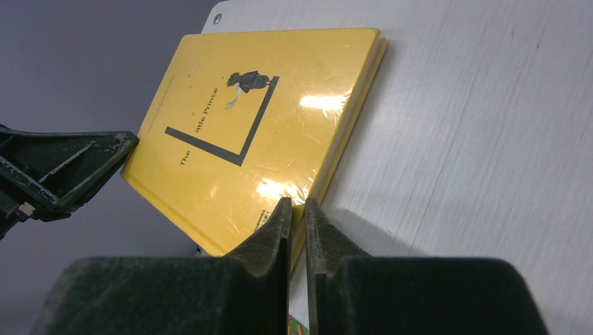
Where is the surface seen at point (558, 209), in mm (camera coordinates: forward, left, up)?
(100, -85, -12)

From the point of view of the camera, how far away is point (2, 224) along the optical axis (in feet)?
0.762

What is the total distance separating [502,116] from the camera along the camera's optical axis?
0.387 feet

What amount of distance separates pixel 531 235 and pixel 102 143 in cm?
30.0

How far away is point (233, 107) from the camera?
195 mm

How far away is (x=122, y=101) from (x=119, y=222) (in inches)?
10.15

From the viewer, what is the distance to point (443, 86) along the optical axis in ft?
0.446

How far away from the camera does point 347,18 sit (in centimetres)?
18.2

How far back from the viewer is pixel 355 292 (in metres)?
0.033

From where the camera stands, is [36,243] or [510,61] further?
[36,243]

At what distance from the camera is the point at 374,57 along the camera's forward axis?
152 millimetres

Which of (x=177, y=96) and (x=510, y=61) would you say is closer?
(x=510, y=61)

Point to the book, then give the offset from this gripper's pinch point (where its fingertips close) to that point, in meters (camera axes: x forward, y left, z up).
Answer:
(259, 125), offset (0.025, 0.023, 0.042)

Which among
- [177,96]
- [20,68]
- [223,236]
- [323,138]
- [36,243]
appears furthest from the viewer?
[36,243]

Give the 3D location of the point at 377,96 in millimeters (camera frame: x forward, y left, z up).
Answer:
(154, -38, 39)

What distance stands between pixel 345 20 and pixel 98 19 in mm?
541

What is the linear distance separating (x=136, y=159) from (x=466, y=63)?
0.253 meters

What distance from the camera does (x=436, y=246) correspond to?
11.9 centimetres
